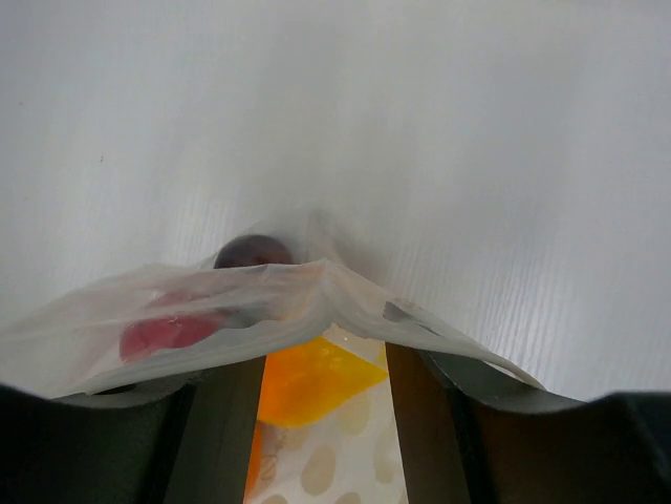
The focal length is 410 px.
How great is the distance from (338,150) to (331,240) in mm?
61

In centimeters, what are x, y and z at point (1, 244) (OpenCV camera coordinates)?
(-27.2, -0.9, 33.1)

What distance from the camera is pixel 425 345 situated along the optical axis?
0.100m

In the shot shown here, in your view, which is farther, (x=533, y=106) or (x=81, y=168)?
(x=81, y=168)

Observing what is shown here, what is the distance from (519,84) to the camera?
257 millimetres

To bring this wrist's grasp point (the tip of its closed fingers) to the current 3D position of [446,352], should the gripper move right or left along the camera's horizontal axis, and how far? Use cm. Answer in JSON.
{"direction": "right", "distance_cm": 3.0}

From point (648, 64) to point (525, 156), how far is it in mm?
87

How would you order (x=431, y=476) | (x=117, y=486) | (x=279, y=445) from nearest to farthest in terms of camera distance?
1. (x=117, y=486)
2. (x=431, y=476)
3. (x=279, y=445)

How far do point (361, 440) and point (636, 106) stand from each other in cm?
27.4

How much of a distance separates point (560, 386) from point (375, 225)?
0.155m

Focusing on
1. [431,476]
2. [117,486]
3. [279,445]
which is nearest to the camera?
[117,486]

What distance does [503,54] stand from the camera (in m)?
0.258

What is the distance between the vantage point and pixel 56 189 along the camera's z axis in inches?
12.63

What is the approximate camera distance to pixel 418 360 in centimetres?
9.3

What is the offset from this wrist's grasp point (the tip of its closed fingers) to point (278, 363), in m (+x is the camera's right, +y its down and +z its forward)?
(-0.030, 0.043, 0.091)

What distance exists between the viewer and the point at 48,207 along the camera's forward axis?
0.322m

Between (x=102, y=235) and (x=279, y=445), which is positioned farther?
(x=102, y=235)

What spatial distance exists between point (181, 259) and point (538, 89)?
26.7 cm

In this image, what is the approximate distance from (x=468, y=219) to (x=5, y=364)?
0.377m

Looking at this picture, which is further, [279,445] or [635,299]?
[279,445]

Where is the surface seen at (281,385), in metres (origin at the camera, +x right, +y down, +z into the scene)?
(-0.032, 0.077, 0.242)

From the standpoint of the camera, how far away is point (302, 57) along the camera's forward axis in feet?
0.924

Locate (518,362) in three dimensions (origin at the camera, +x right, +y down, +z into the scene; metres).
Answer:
(0.117, 0.068, 0.260)

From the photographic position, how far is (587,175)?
0.251 metres

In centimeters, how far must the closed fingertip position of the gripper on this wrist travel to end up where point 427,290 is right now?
13.7

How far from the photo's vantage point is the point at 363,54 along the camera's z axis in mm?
274

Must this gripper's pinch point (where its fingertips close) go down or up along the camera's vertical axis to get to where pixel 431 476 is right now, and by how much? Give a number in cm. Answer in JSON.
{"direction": "down", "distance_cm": 2.4}
